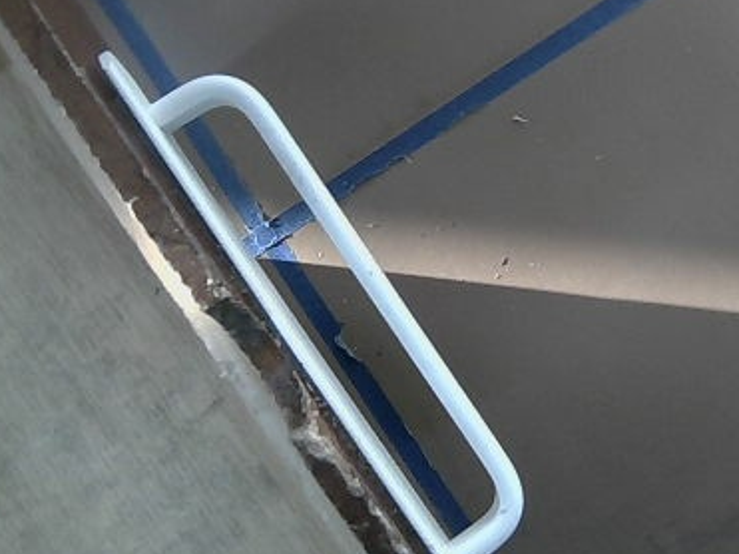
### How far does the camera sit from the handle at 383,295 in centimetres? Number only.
26.9

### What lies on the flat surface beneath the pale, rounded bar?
Strips of blue tape lie on the surface beneath the bar.

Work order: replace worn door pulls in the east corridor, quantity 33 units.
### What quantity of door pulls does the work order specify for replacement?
33 units

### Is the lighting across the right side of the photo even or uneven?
Uneven, with a brighter band between shadows.

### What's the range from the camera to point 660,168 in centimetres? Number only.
38.9

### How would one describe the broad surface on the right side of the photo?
It is a flat, plain, greyish-brown surface with a few small bits of debris on it.

